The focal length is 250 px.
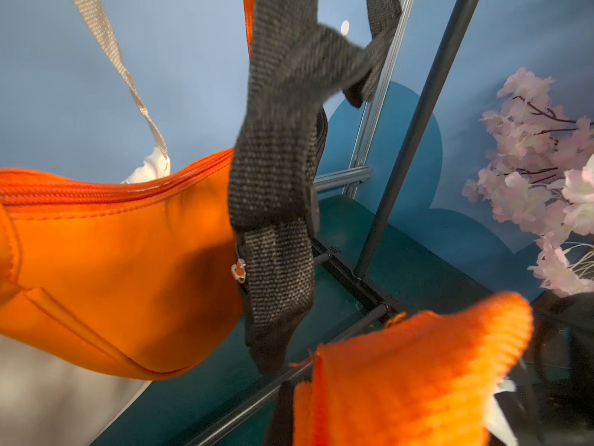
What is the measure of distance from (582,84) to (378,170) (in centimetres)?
42.1

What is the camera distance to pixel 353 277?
1.647 ft

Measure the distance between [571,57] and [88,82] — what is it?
2.567 ft

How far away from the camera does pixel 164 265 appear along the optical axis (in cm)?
14.6

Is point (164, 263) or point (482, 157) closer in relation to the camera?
point (164, 263)

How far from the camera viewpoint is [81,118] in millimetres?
369

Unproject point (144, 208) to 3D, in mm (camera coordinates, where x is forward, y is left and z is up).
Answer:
(134, 82, 7)

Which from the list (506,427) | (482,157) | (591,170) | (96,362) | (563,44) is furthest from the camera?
(482,157)

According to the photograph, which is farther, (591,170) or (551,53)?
(551,53)

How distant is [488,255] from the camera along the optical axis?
608mm

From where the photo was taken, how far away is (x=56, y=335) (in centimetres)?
10.3

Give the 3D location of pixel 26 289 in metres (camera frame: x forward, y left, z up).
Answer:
(0.091, 0.102, -0.023)

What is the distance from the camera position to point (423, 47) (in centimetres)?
63.3

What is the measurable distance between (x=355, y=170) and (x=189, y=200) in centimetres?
69.2

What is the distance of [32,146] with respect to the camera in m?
0.349

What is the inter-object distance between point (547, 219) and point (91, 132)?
0.623 m

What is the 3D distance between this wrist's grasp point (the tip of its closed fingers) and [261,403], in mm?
272

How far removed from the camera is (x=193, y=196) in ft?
0.542

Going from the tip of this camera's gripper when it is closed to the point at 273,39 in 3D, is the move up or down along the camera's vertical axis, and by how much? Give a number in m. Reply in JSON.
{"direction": "up", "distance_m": 0.099}

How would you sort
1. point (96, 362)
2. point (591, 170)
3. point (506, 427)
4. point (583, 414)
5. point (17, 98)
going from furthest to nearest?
1. point (17, 98)
2. point (591, 170)
3. point (583, 414)
4. point (506, 427)
5. point (96, 362)

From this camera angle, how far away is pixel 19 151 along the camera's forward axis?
34.3 centimetres

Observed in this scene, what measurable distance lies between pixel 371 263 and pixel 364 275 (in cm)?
10.5

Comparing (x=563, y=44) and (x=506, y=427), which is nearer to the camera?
(x=506, y=427)

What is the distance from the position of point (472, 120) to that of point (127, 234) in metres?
0.703

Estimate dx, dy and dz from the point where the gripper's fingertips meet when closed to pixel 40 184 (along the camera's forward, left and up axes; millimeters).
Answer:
(4, 98, 71)

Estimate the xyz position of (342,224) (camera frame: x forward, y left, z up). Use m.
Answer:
(0.688, -0.125, -0.008)

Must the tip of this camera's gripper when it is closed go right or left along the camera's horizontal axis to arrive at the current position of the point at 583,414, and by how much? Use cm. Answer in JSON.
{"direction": "right", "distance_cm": 20.4}
